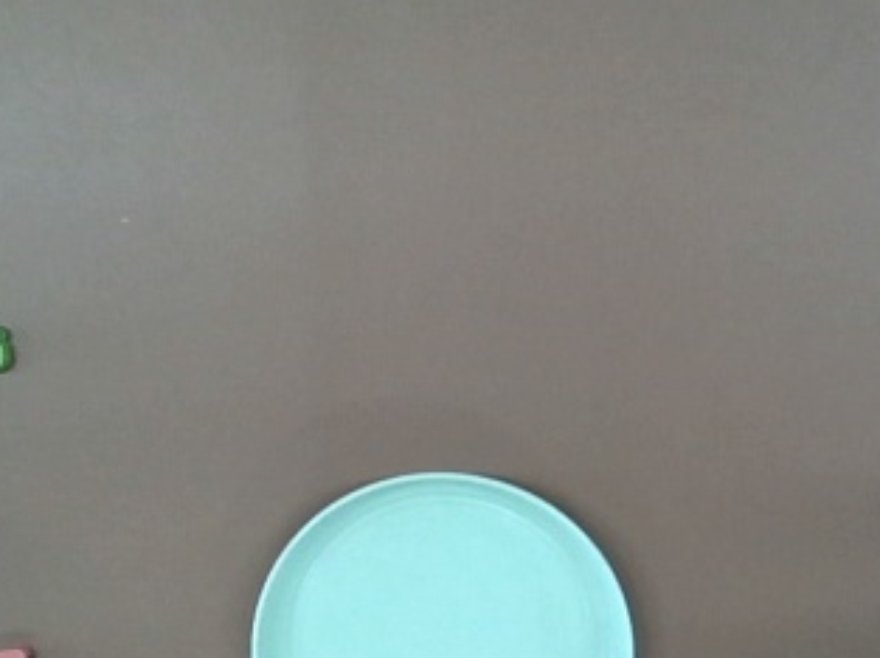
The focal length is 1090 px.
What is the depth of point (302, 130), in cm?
53.9
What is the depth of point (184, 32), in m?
0.531
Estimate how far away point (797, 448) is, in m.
0.564
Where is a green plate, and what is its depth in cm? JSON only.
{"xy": [440, 653], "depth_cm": 58.4}
